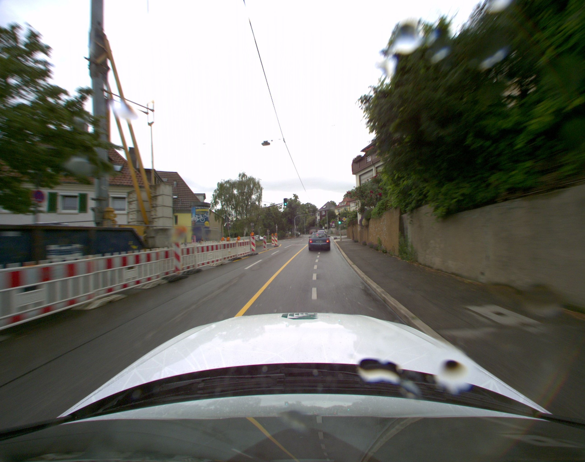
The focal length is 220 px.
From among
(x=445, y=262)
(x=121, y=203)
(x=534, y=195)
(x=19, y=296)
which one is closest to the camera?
(x=19, y=296)

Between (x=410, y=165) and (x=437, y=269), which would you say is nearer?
(x=410, y=165)

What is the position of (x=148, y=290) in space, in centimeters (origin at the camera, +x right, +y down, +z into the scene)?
(-430, 174, 636)

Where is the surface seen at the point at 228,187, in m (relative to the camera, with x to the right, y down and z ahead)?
(-10.89, -6.73, 35.23)

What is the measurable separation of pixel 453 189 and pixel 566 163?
6.99 feet

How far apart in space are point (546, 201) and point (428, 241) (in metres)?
3.97

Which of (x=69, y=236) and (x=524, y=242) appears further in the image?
(x=69, y=236)

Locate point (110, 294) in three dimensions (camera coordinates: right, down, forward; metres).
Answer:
(-4.45, 1.53, 5.23)

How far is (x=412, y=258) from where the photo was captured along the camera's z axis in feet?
28.9

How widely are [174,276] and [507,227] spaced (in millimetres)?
9187

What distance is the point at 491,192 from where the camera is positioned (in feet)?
16.5

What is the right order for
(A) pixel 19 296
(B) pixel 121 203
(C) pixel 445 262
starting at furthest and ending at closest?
(B) pixel 121 203 → (C) pixel 445 262 → (A) pixel 19 296

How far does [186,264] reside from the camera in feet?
27.4

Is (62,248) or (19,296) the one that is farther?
(62,248)

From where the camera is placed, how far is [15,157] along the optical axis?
5.71 m

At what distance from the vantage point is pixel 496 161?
195 inches

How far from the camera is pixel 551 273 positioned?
369 centimetres

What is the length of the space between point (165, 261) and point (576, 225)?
957cm

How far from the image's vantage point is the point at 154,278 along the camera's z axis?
6606mm

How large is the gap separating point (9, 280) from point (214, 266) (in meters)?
7.18

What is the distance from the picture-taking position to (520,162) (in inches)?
177

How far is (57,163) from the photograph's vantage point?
6.53 metres

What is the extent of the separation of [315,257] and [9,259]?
1101 cm
